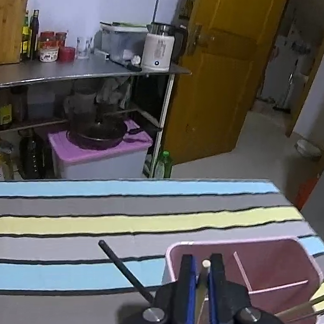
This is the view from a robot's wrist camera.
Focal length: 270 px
Question: Determine whether the spot at pixel 288,69 is positioned farther from the camera than the striped tablecloth @ 39,225.
Options: No | Yes
Answer: Yes

Question: I wonder if the spot at pixel 286,54 is further away from the camera than the spot at pixel 237,52.
Options: No | Yes
Answer: Yes

Question: need distance the spot at pixel 26,4 to the spot at pixel 237,52
Options: 134 centimetres | 260 centimetres | 973 centimetres | 503 centimetres
Answer: 134 centimetres

Question: I need the actual distance from the striped tablecloth @ 39,225 to the spot at pixel 68,34, not the on-screen one.
Options: 128 centimetres | 236 centimetres | 69 centimetres
Answer: 128 centimetres

Question: the depth at the spot at pixel 38,160?
Options: 227 centimetres | 148 centimetres
Answer: 148 centimetres

Question: The spot at pixel 26,4 or the spot at pixel 311,8, farther from camera?
Options: the spot at pixel 311,8 | the spot at pixel 26,4
Answer: the spot at pixel 311,8

